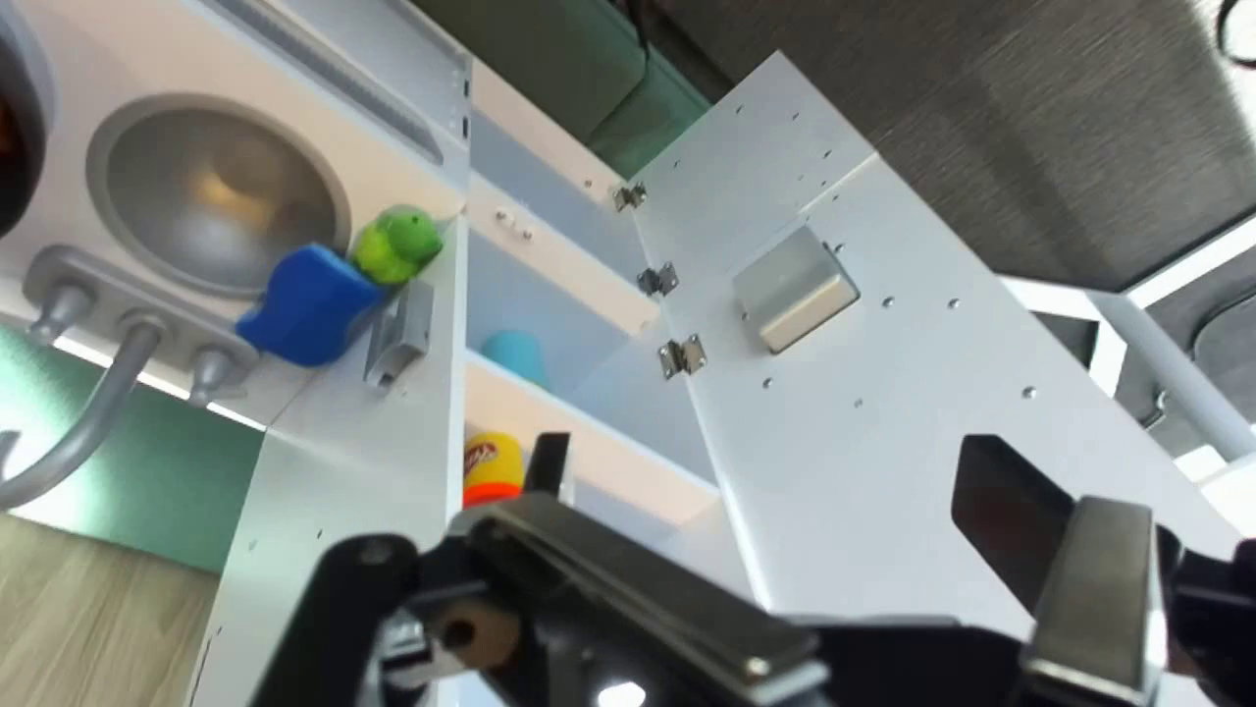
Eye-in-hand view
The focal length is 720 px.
Before I do anything, I need to know how wide the green toy @ (398, 246) is.

2.5 inches

For this image, determine the depth of the green toy @ (398, 246).

20.1 inches

